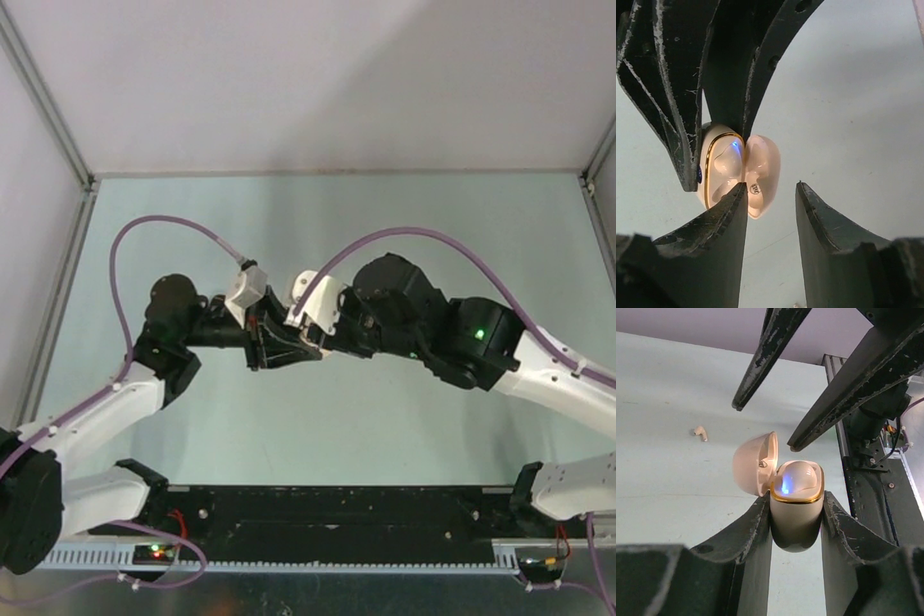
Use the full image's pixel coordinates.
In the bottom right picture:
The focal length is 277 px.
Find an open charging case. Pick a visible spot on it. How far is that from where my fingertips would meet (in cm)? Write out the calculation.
Where the fingertips would meet: pixel (799, 497), depth ≈ 14.9 cm
Open charging case: pixel (798, 523), depth ≈ 11.1 cm
Ahead = object depth − fingertip depth = 11.1 − 14.9 = -3.8 cm
Right of the fingertips ≈ 0.0 cm
Down from the fingertips ≈ 0.5 cm
Total distance = √(ahead² + right² + down²) = √((-3.8)² + 0.0² + 0.5²) = 3.8 cm
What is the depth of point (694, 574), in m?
0.044
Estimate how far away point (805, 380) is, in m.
0.666
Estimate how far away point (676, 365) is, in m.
0.596
